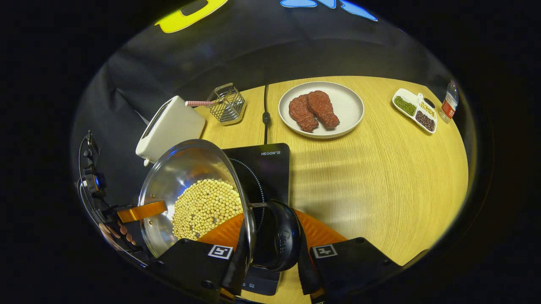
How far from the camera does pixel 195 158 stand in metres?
0.20

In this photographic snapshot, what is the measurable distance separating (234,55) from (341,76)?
0.38 metres

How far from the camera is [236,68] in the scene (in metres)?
0.38

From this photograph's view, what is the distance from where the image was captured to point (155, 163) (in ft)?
0.63

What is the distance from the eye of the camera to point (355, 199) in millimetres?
194

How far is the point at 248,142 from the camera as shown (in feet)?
1.08

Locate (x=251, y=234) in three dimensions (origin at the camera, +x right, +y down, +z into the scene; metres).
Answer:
(-0.016, 0.071, 0.089)

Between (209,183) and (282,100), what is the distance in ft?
0.91

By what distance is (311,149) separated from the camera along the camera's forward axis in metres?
0.27

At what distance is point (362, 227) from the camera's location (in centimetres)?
16.2

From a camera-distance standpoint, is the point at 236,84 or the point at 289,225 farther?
the point at 236,84

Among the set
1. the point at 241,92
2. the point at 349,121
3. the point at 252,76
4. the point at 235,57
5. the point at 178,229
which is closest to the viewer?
the point at 178,229

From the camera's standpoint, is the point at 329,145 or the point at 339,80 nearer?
the point at 329,145

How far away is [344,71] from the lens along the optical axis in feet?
1.12

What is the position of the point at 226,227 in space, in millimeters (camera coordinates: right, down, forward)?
(-39, 71, 97)

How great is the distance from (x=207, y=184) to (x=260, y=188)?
93 millimetres

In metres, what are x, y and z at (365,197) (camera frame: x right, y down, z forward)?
(0.167, 0.085, 0.187)

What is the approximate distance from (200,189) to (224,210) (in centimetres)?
6.9

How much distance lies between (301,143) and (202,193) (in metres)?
0.22

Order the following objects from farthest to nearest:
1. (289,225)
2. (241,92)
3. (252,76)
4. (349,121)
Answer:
1. (241,92)
2. (252,76)
3. (349,121)
4. (289,225)

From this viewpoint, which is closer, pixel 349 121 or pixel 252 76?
pixel 349 121

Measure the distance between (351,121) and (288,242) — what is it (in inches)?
11.56

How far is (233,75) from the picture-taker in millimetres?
413
